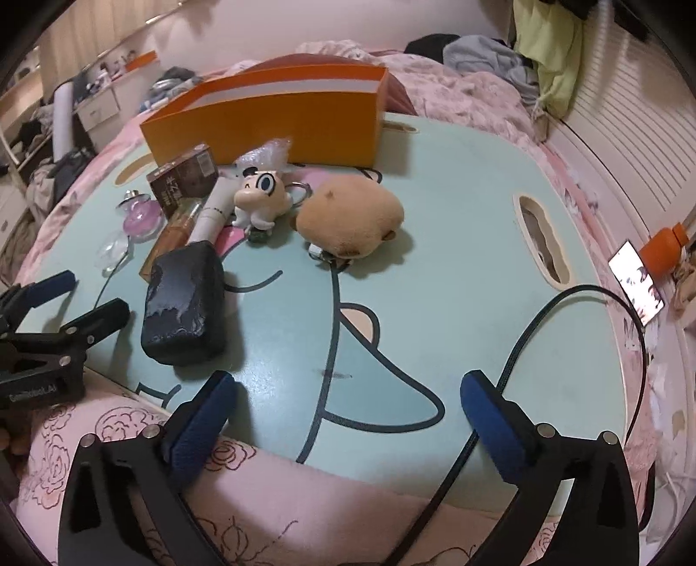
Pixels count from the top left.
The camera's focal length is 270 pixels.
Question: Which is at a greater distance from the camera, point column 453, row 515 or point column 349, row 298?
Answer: point column 349, row 298

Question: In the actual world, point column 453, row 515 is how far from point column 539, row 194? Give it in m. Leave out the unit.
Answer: 0.254

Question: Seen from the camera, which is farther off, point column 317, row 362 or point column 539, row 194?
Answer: point column 539, row 194

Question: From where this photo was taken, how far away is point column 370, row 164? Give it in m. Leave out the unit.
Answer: 0.189

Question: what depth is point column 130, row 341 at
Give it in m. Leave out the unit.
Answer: 0.115

